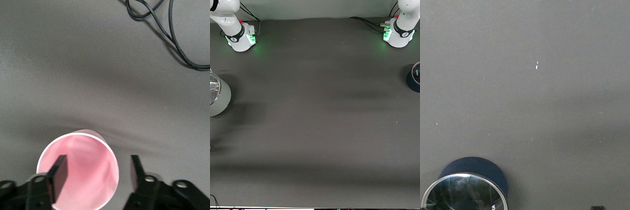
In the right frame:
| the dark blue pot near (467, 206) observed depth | 0.53 m. |
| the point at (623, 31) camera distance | 0.55 m. |
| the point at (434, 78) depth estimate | 0.57 m. |
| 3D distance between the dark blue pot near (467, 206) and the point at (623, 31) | 0.45 m. |
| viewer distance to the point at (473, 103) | 0.58 m. |
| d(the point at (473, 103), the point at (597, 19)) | 0.29 m. |
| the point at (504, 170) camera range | 0.62 m. |
